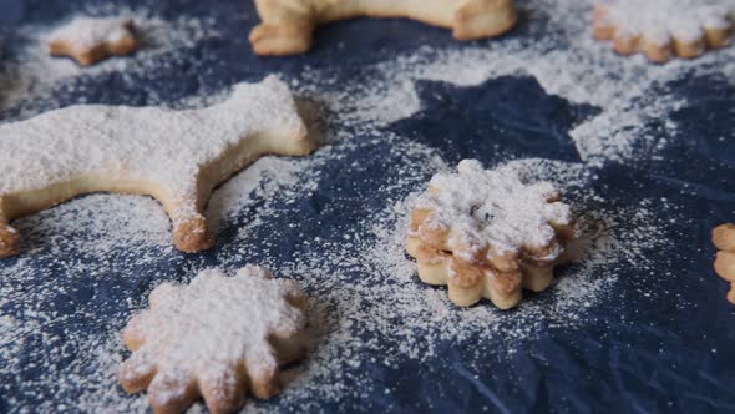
1. What depth does the camera see the baked dough shape @ (488, 235) at? A rough figure will do.
12 in.
2. What depth does the camera see the spot at pixel (459, 94) at? A rough figure will do.
15 in.
3. What depth does the camera see the spot at pixel (496, 200) at? A rough figure will do.
13 in.
4. What depth does the camera see the spot at pixel (668, 67) at? A rough figure will do.
16 in.
5. What depth does the camera see the spot at pixel (351, 176) at? A rough figure will do.
14 in.
6. I'd like to know the distance between the spot at pixel (459, 94) and the baked dough shape @ (488, 235). A rough figure will do.
3 in.
